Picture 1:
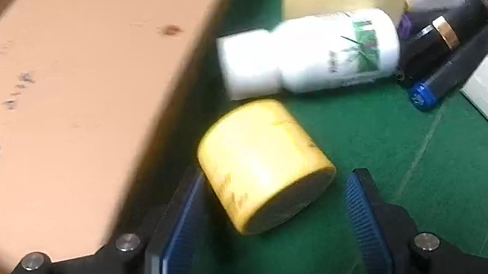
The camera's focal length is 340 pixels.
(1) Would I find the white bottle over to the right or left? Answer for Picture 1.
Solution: Right
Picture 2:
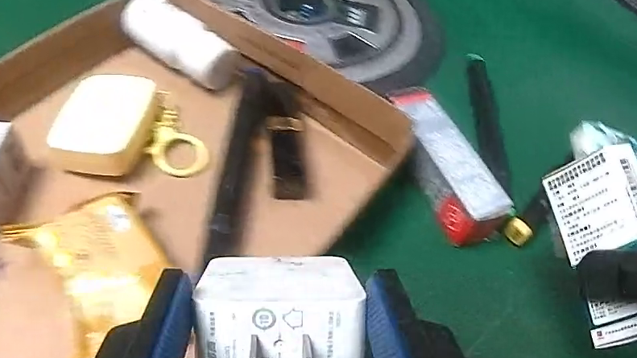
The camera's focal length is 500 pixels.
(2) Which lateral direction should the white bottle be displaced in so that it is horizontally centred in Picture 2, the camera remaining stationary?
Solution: Right
